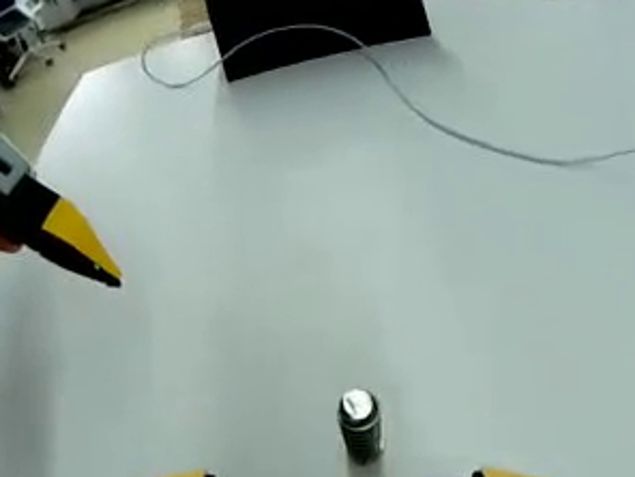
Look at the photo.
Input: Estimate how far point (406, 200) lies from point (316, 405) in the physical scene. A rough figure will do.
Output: I'd say 14 centimetres.
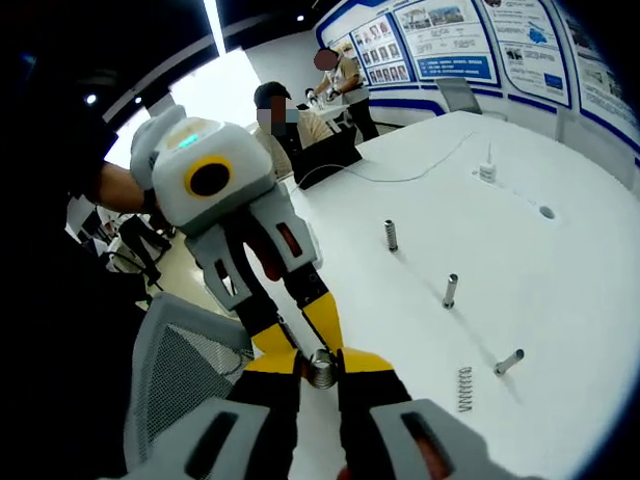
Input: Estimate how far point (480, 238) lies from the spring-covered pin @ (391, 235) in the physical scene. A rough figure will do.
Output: I'd say 16 centimetres.
